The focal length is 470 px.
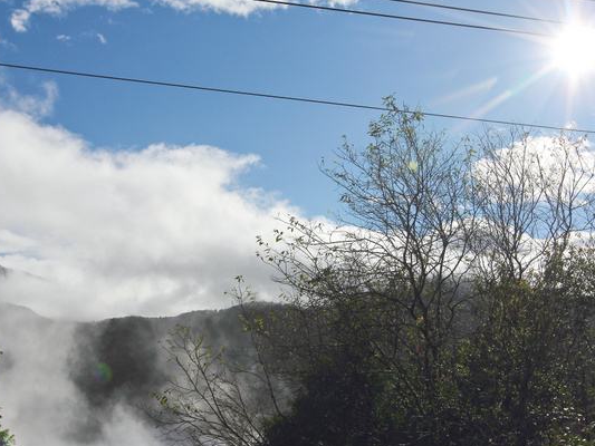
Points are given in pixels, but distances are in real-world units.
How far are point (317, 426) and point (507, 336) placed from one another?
4.24 m

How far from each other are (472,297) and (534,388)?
2229 millimetres

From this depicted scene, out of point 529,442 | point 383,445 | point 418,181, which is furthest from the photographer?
point 418,181

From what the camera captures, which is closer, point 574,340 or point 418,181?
point 574,340

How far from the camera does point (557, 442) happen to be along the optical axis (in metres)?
6.99

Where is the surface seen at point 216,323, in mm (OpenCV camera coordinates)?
(-3793, 4724, 22169)

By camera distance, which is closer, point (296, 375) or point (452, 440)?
point (452, 440)

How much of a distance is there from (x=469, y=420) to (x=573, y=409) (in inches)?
65.5

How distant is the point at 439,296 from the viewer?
9644mm

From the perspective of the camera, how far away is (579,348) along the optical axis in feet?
27.9

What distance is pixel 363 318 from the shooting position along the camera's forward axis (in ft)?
28.7

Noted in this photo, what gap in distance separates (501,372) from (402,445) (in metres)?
1.95

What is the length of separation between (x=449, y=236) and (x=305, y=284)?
10.7 feet

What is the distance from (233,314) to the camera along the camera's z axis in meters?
13.6

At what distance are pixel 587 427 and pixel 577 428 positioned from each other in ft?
4.23

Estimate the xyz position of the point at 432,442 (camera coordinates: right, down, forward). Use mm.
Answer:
(2134, 3470, 7415)

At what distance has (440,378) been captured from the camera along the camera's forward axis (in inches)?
311

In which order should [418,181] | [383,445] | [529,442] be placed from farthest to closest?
1. [418,181]
2. [383,445]
3. [529,442]

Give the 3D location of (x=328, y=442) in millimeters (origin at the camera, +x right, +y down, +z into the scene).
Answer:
(600, 4214, 9052)

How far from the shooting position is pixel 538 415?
22.7ft

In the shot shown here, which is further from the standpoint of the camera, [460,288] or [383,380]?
[460,288]

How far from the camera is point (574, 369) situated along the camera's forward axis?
7.81 meters

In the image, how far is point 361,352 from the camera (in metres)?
8.70
